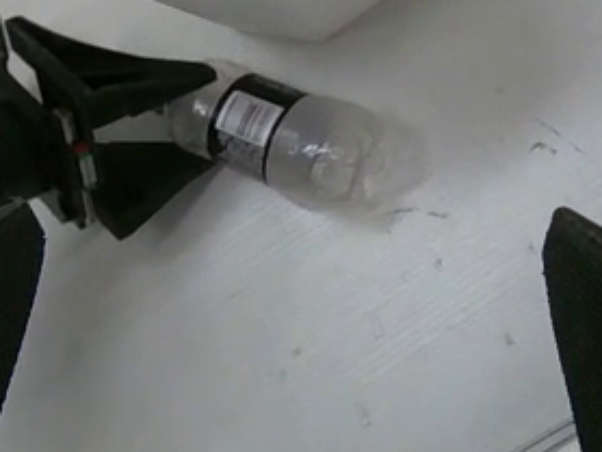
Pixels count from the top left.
**Question:** Please report the distance between the lens and pixel (557, 238). In inches, please. No need to be exact. Digits only.
**Answer:** 6

**Question:** From the camera's point of view, is pixel (286, 366) or pixel (585, 284) farther away?
**Answer:** pixel (286, 366)

**Question:** What's the camera's distance to pixel (514, 35) (inches)? No need to be exact. Digits only.
**Answer:** 18

**Question:** depth from camera for pixel (302, 310)
In inches, please. No need to be exact. Digits only.
**Answer:** 20

